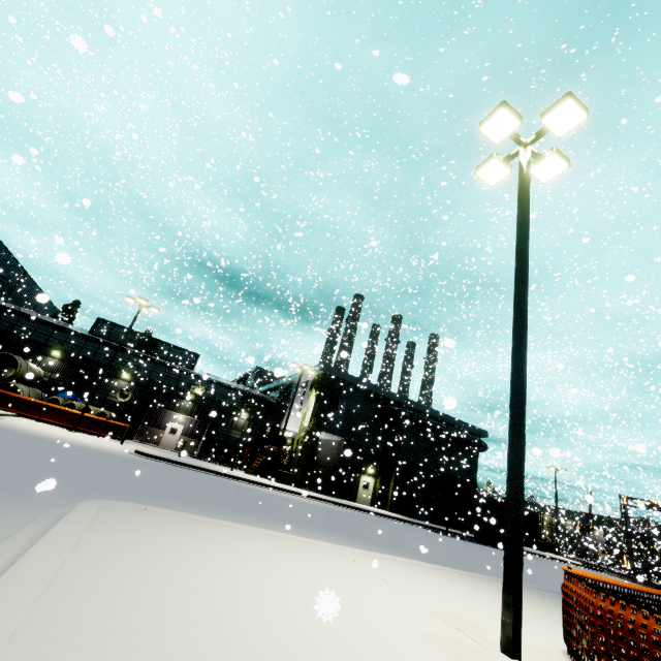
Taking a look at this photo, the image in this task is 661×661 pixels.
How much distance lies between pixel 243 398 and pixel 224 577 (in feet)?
111

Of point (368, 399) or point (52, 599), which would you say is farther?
point (368, 399)

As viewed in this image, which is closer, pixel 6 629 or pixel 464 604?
pixel 6 629

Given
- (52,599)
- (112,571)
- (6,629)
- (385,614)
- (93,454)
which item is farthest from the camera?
(93,454)

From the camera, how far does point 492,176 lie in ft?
29.0

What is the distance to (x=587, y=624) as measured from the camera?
417cm

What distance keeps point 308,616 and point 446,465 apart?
36.1 metres

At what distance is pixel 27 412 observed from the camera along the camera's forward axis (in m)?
21.5

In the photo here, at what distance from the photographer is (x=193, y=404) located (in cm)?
3406

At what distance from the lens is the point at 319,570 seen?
556cm

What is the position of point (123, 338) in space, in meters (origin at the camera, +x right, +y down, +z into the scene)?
(-15.37, 0.57, 24.53)

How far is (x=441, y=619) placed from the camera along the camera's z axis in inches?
192

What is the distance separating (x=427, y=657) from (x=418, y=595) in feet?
8.61

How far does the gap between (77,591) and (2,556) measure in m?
1.46

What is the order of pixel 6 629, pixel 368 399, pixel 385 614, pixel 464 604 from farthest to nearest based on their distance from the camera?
pixel 368 399 → pixel 464 604 → pixel 385 614 → pixel 6 629

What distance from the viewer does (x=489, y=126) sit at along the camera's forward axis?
7.76m

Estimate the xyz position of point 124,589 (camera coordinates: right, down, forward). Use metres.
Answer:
(-1.96, 2.46, 3.14)

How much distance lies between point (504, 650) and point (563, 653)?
155cm

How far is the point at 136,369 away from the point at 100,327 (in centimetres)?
682

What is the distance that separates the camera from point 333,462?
1247 inches

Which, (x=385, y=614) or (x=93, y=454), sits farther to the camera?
(x=93, y=454)

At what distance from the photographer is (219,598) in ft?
11.5

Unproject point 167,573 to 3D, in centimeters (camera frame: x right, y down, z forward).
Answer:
(-185, 277, 376)
